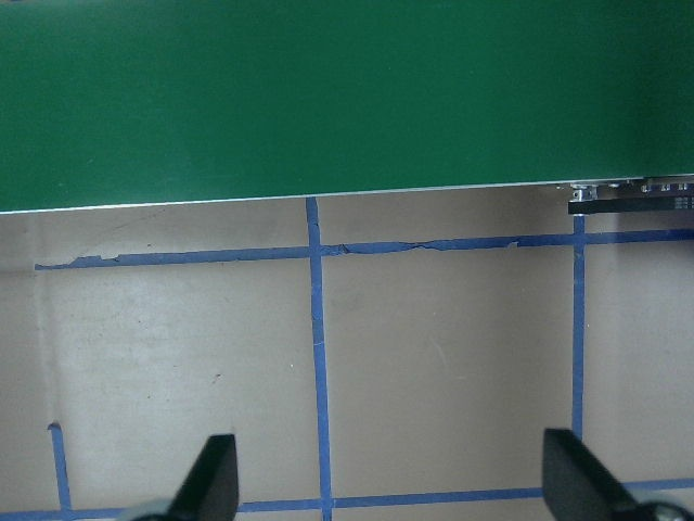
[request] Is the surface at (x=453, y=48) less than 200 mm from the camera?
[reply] No
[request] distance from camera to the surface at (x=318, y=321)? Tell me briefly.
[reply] About 459 mm from the camera.
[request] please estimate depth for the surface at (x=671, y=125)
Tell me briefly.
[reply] It's about 371 mm away.
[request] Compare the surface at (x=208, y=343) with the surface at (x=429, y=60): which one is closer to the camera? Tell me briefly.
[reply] The surface at (x=429, y=60) is closer to the camera.
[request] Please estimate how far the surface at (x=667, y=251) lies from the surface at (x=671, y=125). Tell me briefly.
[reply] Roughly 134 mm in a straight line.
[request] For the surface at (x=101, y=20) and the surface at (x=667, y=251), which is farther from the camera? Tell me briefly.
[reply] It would be the surface at (x=667, y=251).
